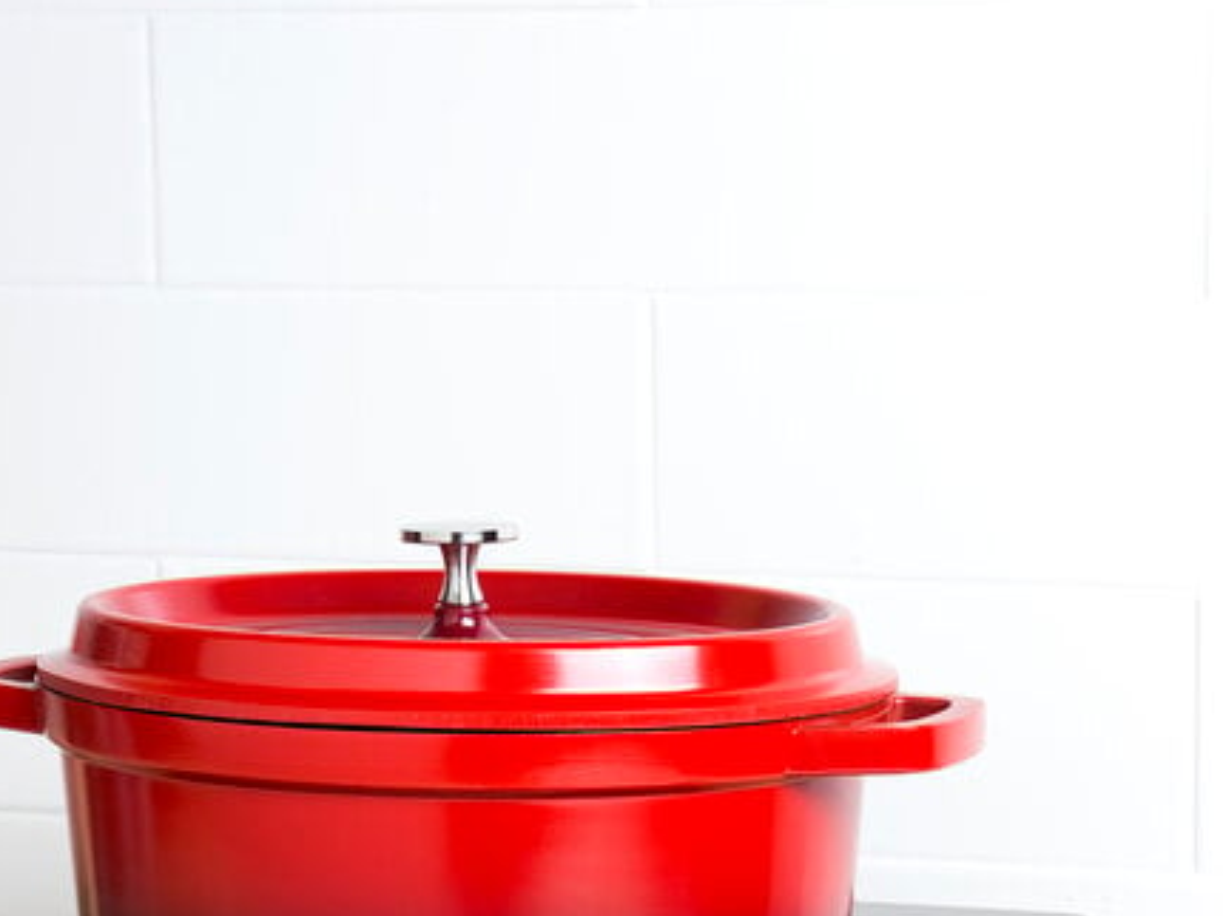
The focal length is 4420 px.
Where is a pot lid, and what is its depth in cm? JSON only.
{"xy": [467, 652], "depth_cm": 126.9}
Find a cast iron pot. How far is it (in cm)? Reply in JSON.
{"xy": [470, 800], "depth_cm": 128.0}
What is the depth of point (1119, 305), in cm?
156.3
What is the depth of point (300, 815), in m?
1.30
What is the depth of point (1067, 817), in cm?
160.4
